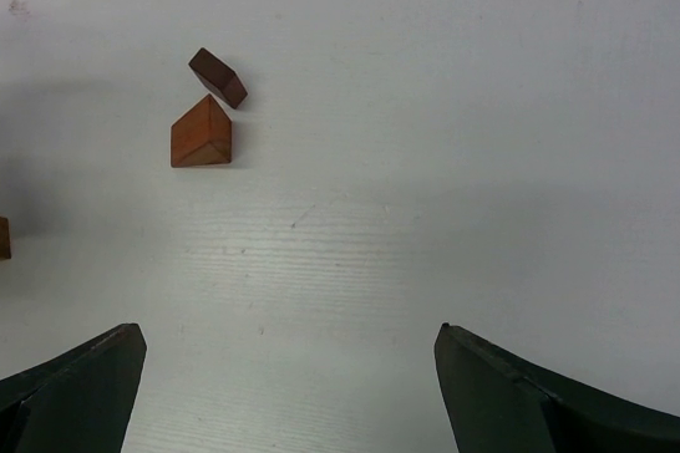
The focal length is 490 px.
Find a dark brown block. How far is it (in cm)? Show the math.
Location: (218, 77)
Edge pixels: (192, 57), (245, 99)
Apparent size = √((245 − 192)² + (99 − 57)²) = 68 px
True size ≈ 4.1 cm
Distance from the camera = focal length × true size / apparent size = 490 × 4.1 / 68 = 29.5 cm
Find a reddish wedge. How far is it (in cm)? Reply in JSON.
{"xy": [201, 132], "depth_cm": 28.7}
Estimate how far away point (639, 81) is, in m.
0.28
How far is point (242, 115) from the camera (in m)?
0.32
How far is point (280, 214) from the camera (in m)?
0.31
